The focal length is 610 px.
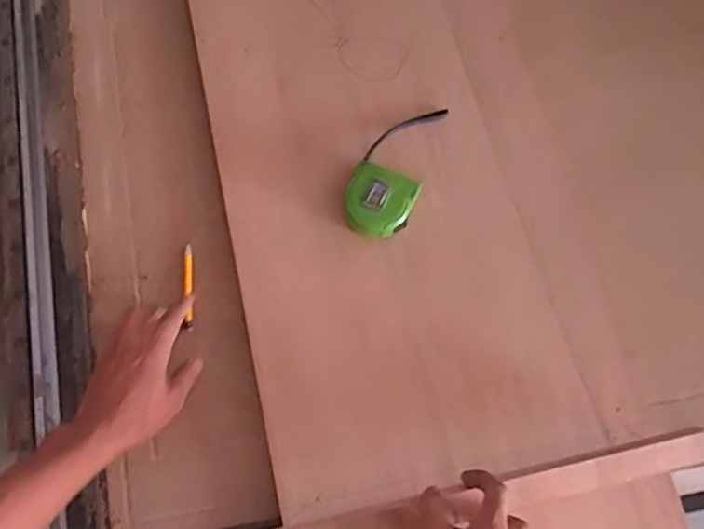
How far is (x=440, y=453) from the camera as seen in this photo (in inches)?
24.45

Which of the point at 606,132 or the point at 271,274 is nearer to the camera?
the point at 271,274

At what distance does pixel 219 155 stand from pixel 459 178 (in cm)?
27.6

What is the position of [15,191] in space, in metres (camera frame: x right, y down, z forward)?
(-0.423, -0.092, 0.769)

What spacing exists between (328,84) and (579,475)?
0.501 m

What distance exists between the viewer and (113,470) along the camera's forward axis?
0.621 m

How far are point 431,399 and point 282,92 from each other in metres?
0.390

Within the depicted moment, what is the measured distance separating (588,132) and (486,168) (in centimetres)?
13.9

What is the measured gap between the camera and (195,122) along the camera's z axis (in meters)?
0.713

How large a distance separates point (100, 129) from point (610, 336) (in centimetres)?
62.4

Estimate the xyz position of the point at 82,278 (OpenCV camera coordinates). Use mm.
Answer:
(-295, 16, 669)

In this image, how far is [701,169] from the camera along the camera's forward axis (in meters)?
0.747

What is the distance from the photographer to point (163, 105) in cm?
72.1

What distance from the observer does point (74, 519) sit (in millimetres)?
614

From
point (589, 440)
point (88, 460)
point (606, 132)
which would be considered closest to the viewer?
point (88, 460)

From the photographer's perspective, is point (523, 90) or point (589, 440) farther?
point (523, 90)

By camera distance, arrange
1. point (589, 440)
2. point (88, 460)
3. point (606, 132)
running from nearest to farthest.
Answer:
point (88, 460) → point (589, 440) → point (606, 132)

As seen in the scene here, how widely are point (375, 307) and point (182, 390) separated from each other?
0.703 feet

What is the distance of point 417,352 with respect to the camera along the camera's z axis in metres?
0.649

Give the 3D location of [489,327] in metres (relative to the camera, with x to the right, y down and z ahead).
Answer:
(0.145, 0.066, 0.645)

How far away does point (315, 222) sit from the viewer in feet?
2.254

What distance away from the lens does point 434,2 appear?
763 mm
